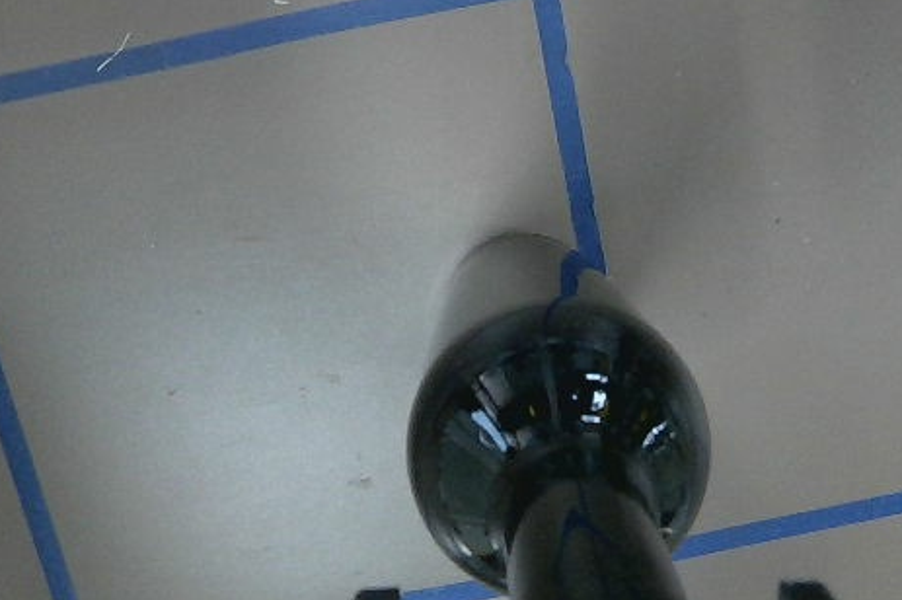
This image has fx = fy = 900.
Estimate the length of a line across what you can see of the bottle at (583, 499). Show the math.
Real size: about 6.4 cm
Edges: (421, 512), (704, 490)
Apparent size = sqrt((704 - 421)^2 + (512 - 490)^2) = 284 px
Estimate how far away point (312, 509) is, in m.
0.37
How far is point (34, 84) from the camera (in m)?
0.33
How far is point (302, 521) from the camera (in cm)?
37.2
